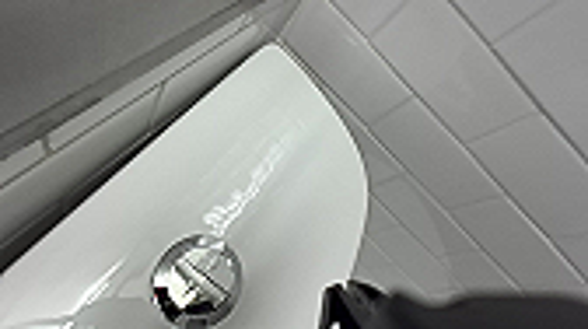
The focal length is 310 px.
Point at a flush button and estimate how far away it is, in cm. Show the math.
Position in the image: (197, 274)
Edges: (152, 281), (239, 281)
Apparent span = 239 - 152 = 87 px
Real span ≈ 5.8 cm
Distance = focal length · real span / apparent span = 310 · 5.8 / 87 = 20.7 cm
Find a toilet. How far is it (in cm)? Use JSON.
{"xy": [246, 180], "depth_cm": 26.3}
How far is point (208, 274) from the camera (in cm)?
22.0
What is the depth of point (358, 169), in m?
0.333
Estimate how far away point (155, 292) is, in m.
0.201
